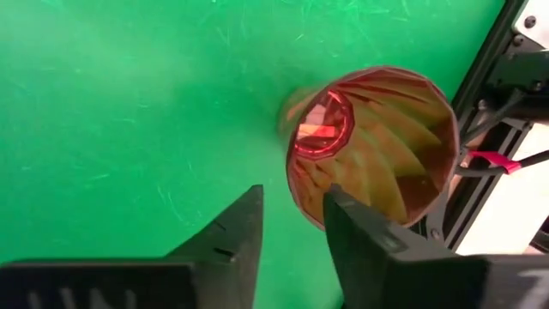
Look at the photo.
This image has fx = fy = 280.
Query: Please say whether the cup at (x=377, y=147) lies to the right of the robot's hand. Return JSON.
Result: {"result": true}
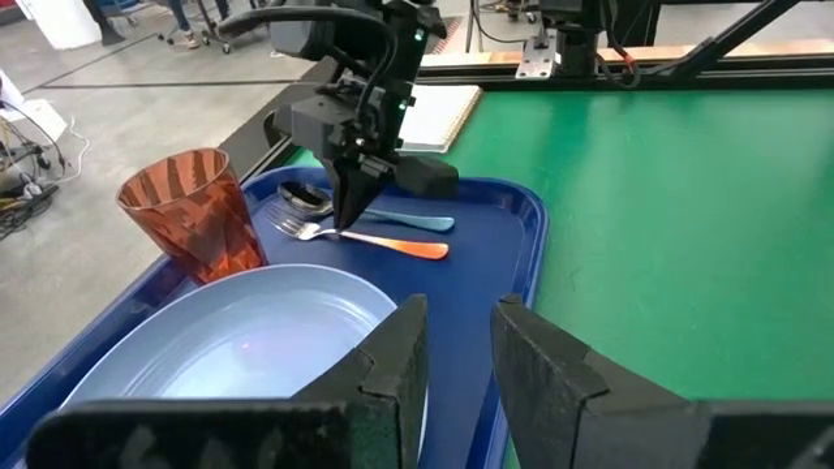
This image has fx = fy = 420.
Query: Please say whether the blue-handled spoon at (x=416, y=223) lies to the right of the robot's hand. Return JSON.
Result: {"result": false}
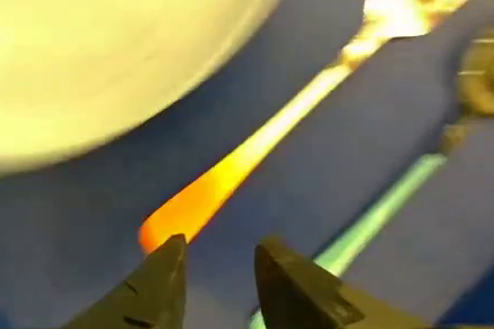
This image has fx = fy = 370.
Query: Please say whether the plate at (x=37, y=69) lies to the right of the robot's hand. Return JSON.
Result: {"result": false}
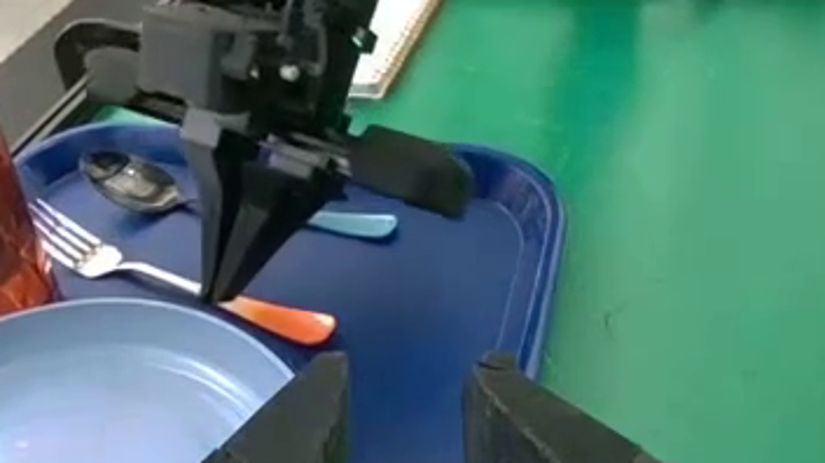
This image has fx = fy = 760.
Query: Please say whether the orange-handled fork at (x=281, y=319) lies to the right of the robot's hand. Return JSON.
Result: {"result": false}
